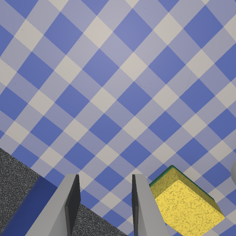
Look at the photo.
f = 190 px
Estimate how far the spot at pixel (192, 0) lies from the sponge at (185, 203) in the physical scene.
Going straight from the sponge at (185, 203) to the spot at pixel (192, 0) covers 223 millimeters.

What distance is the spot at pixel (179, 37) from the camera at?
From where the picture was taken, the spot at pixel (179, 37) is about 200 millimeters away.

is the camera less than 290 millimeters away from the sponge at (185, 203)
yes

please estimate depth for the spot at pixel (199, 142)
The photo places the spot at pixel (199, 142) at a depth of 239 millimeters.

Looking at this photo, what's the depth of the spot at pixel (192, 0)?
The spot at pixel (192, 0) lies at roughly 189 millimeters from the camera.

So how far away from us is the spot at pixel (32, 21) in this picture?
The range from the camera to the spot at pixel (32, 21) is 198 millimeters.

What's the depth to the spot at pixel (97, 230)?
The distance from the camera to the spot at pixel (97, 230) comes out to 1203 millimeters.

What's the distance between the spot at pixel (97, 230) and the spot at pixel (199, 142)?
The real-world distance between the spot at pixel (97, 230) and the spot at pixel (199, 142) is approximately 1198 millimeters.

